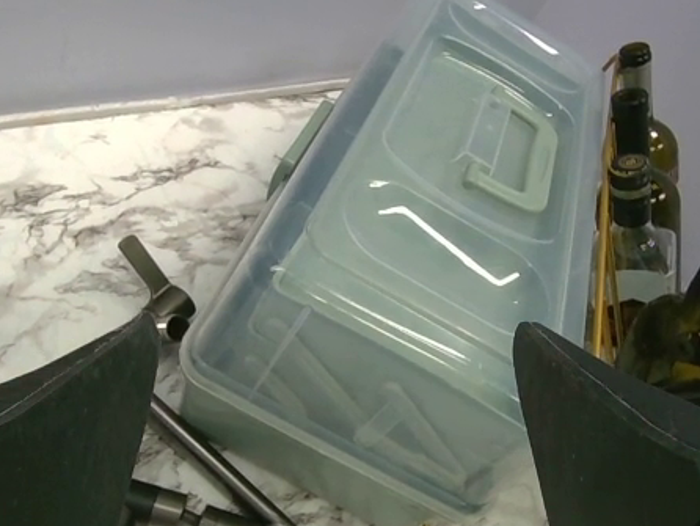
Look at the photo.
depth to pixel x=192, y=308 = 47.6 cm
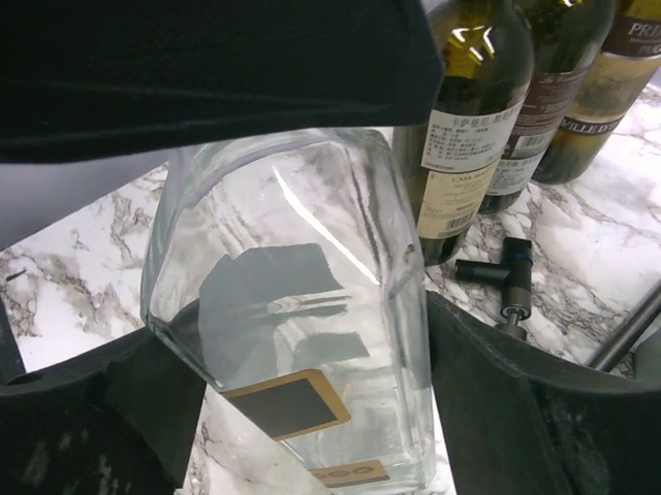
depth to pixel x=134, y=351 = 9.3 cm
